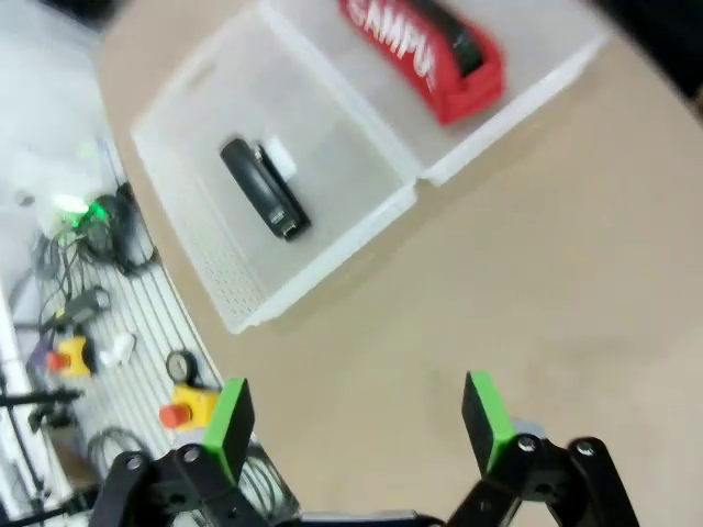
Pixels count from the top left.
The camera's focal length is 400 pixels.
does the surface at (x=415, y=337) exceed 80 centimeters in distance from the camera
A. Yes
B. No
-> B
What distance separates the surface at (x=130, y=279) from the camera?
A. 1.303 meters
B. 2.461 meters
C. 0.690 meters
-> C
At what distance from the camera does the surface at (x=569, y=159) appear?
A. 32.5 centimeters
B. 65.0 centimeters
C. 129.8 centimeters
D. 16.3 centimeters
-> A
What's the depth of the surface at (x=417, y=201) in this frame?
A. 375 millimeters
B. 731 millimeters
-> A
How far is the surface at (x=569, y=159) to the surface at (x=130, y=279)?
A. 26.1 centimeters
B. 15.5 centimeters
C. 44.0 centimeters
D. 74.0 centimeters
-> D
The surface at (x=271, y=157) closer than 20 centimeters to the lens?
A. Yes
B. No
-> B
